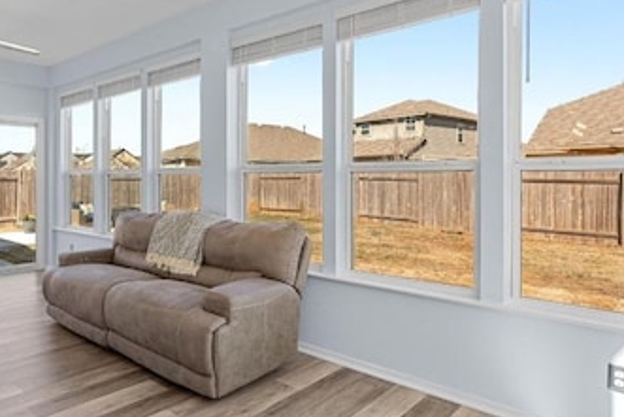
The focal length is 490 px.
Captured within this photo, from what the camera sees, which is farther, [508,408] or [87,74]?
[87,74]

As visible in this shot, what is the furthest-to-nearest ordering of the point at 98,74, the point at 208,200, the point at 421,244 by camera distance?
the point at 98,74 > the point at 208,200 > the point at 421,244

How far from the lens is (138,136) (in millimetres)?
4925

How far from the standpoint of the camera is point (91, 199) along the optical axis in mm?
5662

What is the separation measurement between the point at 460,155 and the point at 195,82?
8.30 ft

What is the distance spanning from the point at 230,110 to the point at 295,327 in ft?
6.16

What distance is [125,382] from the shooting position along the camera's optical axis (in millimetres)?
2834

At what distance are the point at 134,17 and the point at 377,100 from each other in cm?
254

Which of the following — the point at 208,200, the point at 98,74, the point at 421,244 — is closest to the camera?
the point at 421,244

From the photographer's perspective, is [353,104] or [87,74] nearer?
[353,104]

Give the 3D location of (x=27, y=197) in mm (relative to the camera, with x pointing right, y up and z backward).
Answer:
(-3815, 145, -5904)

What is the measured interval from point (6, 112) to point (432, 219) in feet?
17.3

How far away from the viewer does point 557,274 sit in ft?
9.28

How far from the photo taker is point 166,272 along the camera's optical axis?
3695 millimetres

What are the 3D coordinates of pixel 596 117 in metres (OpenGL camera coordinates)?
(1.35, 0.46, -2.69)

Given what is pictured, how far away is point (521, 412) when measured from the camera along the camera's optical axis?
9.07 ft

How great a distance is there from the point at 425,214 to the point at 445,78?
0.84m

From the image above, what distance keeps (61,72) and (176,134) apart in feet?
7.92

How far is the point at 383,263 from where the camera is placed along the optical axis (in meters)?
3.39

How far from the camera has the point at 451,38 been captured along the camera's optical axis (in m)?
3.09

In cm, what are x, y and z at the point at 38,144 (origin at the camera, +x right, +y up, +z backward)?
(-369, 86, -594)

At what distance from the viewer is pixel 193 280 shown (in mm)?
3559

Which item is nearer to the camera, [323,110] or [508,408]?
[508,408]
